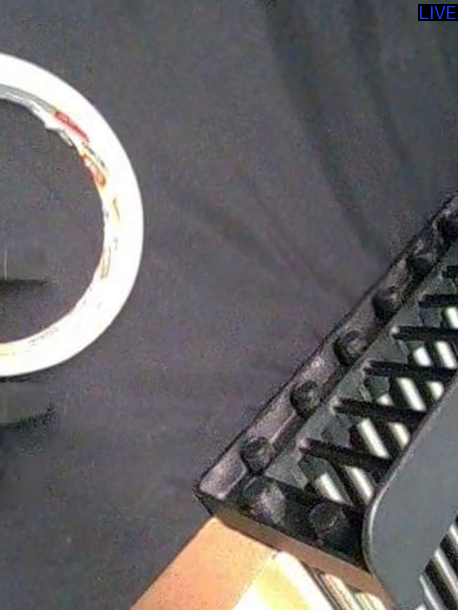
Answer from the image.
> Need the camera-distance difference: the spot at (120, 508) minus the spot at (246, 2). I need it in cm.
-3.8 cm
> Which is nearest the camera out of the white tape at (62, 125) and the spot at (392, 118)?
The white tape at (62, 125)
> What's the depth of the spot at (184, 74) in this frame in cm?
22.2 cm
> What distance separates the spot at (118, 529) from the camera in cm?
20.2 cm
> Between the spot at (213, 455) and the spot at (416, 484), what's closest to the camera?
The spot at (416, 484)
